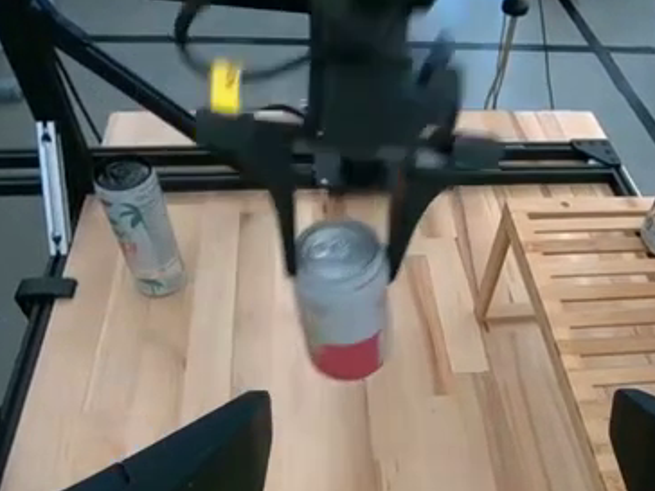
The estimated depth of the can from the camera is 0.374 meters.
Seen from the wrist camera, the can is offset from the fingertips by 0.044 meters left.
